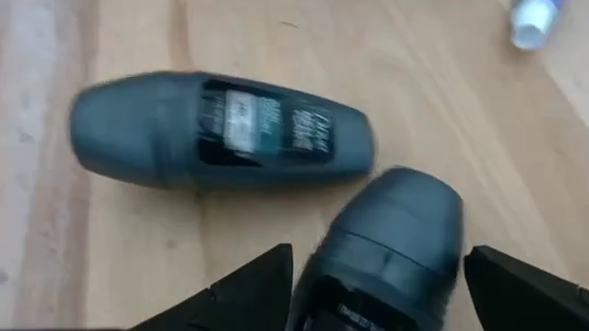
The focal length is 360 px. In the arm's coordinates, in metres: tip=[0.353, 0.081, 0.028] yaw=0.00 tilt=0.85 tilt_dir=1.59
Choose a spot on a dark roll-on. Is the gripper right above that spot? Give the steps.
Dark roll-on: pixel (368, 294)
Where the gripper would land: (377, 258)
Offset right in the image ≈ -0.004 m
Offset up in the image ≈ -0.013 m
Image right, in the arm's axes = (cos(yaw), sin(yaw)) = (cos(0.00), sin(0.00)) = (1.000, 0.000)
Image up, in the arm's axes = (-sin(yaw), cos(yaw)) = (0.000, 1.000)
Move = offset right × image right + offset up × image up = -0.004 × (1.000, 0.000) + (-0.013) × (0.000, 1.000) = (-0.004, -0.013) m
New position = tip + move = (0.353, 0.081) + (-0.004, -0.013) = (0.349, 0.068) m
Distance to move = √((-0.004)² + (-0.013)²) = 0.014 m
Lined up (within 0.02 m)? 0.014 < 0.02, so yes
